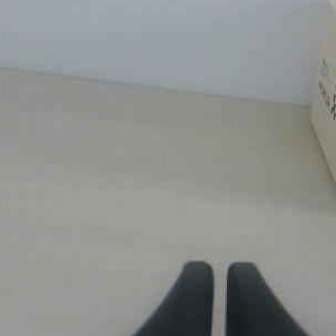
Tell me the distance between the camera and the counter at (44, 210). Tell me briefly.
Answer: 340 mm.
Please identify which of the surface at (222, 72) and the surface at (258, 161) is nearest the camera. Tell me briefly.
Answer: That would be the surface at (258, 161).
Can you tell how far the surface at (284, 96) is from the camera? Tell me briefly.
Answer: That's 514 mm.
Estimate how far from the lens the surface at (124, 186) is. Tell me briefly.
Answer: Somewhere near 365 mm.
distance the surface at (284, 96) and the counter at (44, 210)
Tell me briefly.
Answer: It comes to 273 mm.
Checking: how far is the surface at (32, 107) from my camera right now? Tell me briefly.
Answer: Close to 467 mm.
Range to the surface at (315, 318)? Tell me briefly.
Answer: Roughly 267 mm.
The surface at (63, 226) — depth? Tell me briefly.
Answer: About 326 mm.
